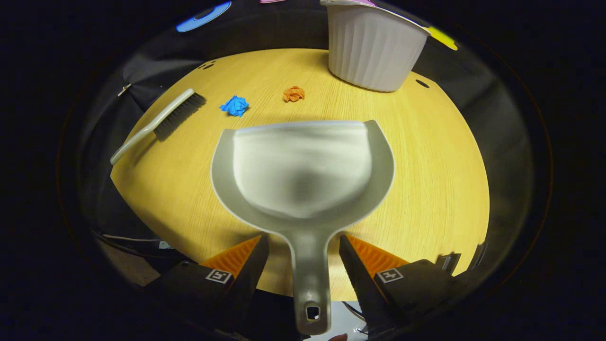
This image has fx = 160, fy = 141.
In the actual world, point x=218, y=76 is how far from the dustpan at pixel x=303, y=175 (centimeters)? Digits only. 41.9
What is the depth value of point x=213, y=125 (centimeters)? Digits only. 21.3
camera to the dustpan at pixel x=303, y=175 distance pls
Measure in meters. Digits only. 0.175
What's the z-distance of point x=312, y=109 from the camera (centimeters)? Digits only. 22.1
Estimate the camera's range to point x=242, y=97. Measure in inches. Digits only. 9.4
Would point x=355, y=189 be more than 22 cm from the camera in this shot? no
